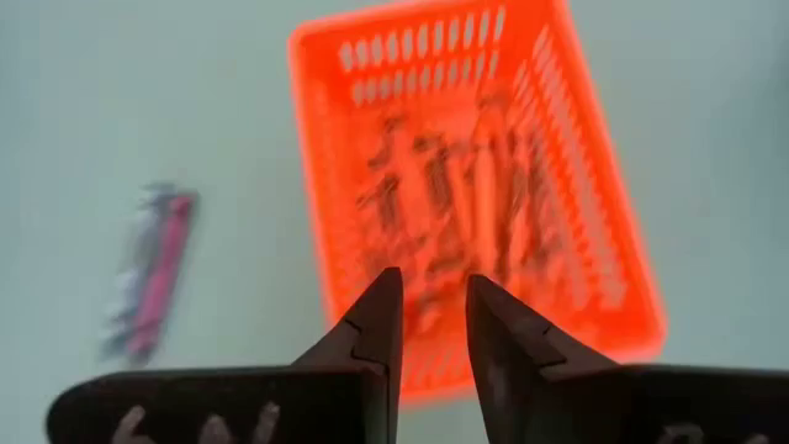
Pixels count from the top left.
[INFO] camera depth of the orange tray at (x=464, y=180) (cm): 19.6
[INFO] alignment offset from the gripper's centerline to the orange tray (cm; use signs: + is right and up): 2.0, 0.7
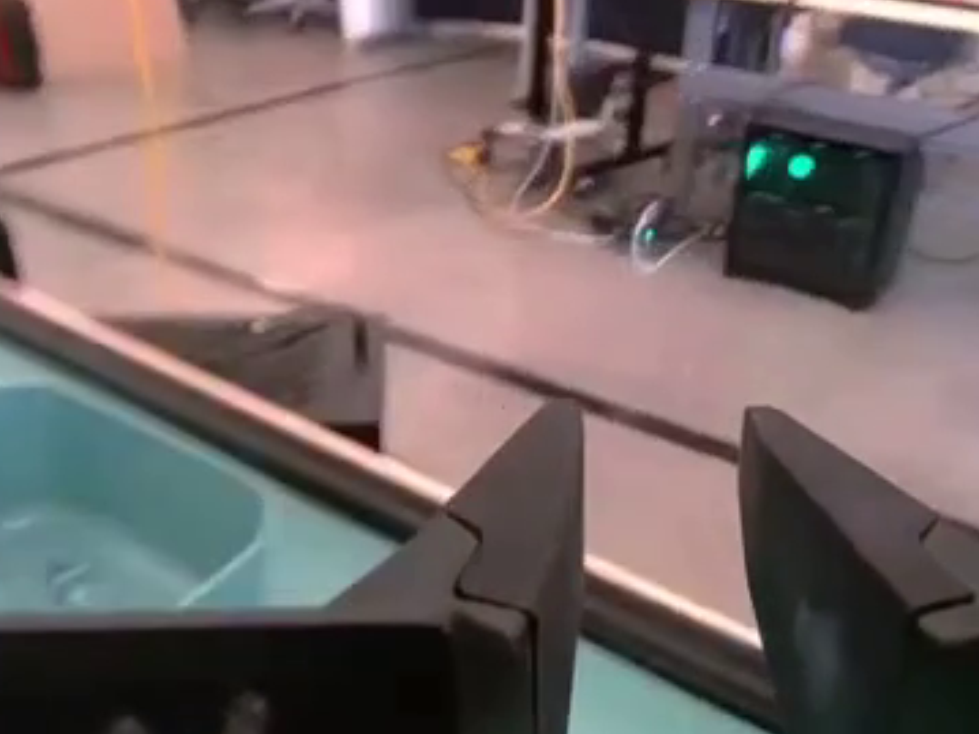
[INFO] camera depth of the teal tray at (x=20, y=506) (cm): 35.7
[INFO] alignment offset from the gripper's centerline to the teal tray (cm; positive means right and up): -24.0, -15.1
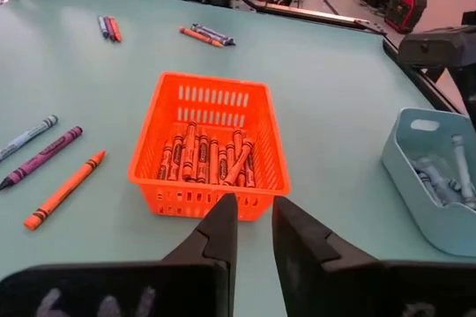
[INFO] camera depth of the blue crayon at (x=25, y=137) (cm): 26.8
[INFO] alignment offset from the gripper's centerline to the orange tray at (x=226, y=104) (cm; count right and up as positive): -1.5, 0.3
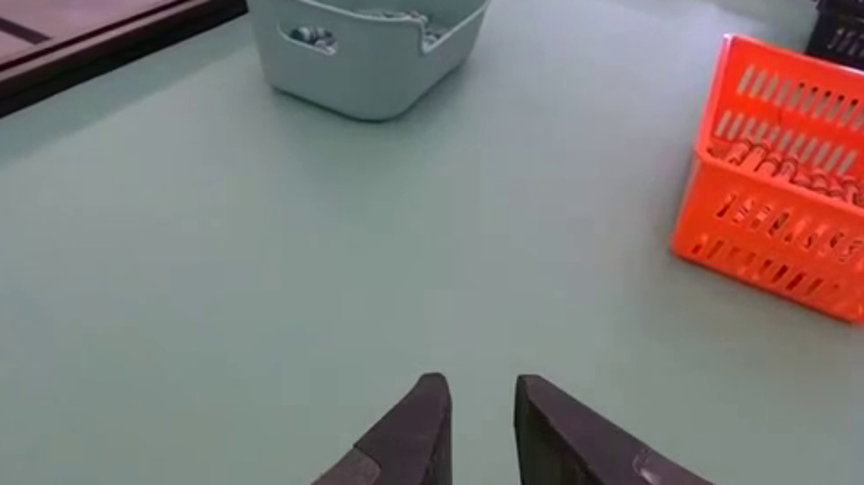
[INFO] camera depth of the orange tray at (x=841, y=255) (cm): 23.4
